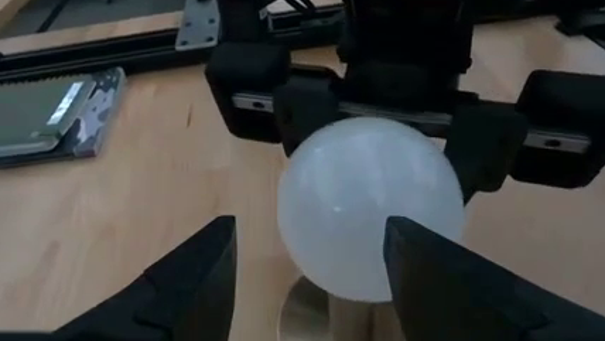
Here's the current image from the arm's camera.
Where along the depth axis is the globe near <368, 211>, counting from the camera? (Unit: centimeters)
about 14.0cm

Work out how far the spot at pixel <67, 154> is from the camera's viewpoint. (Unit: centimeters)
about 39.3cm

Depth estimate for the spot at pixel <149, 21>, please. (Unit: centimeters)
about 61.0cm

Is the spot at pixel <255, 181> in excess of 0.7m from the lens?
no

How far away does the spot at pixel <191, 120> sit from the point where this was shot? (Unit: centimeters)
about 42.6cm

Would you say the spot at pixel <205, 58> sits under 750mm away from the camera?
yes

